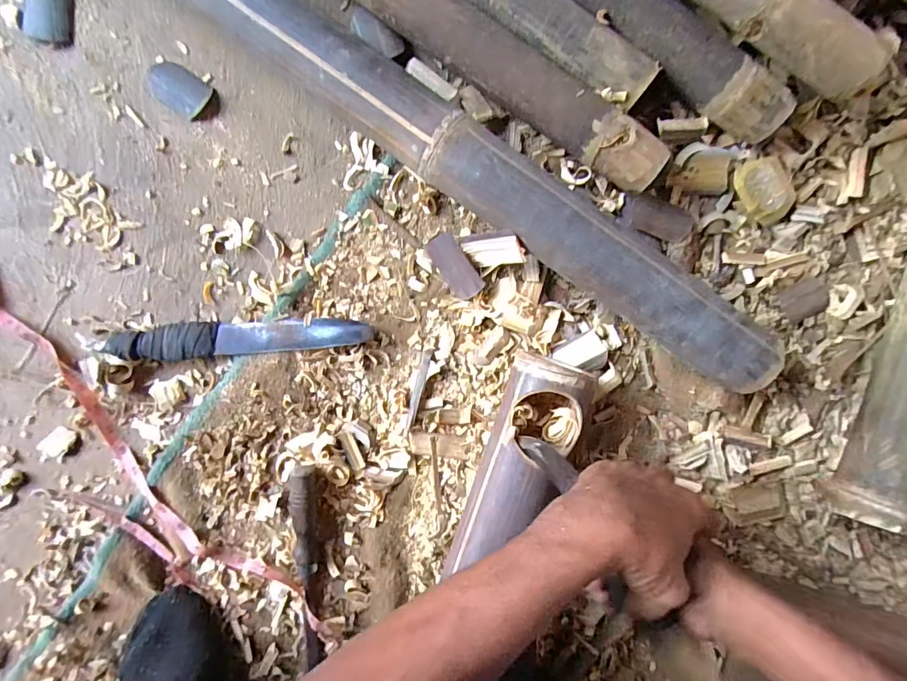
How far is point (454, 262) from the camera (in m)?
0.454
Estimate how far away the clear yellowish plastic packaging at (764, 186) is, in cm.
47.6
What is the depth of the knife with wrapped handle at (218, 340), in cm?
46.1
